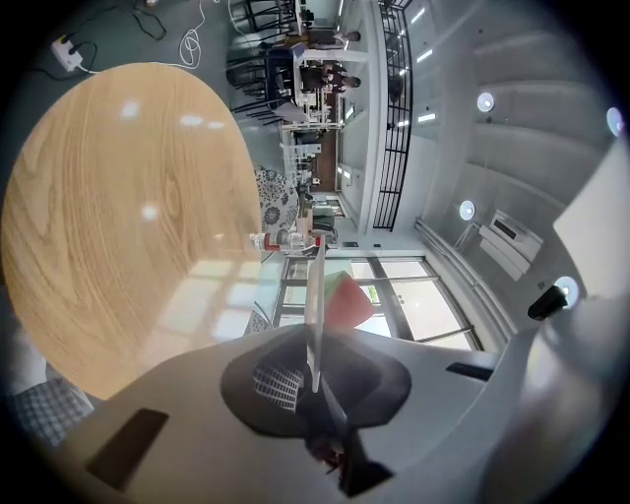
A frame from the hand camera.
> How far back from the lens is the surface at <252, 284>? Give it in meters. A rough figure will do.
The camera sees the surface at <252, 284> at a depth of 0.45m.
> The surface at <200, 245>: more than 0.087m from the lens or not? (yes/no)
Yes.
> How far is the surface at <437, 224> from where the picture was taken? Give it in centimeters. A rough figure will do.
The surface at <437, 224> lies at roughly 405cm from the camera.
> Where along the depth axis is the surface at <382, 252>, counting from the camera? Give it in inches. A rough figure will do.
The range from the camera to the surface at <382, 252> is 147in.
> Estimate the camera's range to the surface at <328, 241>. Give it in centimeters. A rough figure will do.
In this image, the depth of the surface at <328, 241> is roughly 377cm.
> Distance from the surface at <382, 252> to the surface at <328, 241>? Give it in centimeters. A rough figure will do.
Taking depth into account, the surface at <328, 241> and the surface at <382, 252> are 148cm apart.
